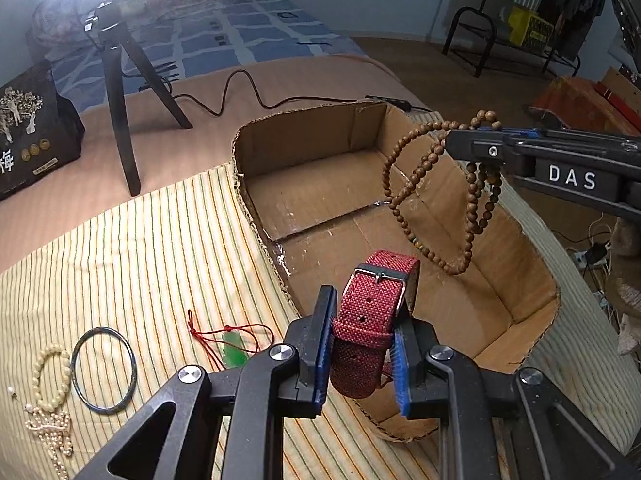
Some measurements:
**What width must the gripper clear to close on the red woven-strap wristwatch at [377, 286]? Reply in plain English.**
The red woven-strap wristwatch at [377, 286] measures 0.020 meters across.

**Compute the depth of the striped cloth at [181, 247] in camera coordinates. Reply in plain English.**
The camera depth at the striped cloth at [181, 247] is 0.221 meters.

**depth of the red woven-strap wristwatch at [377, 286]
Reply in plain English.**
In this image, the depth of the red woven-strap wristwatch at [377, 286] is roughly 0.102 meters.

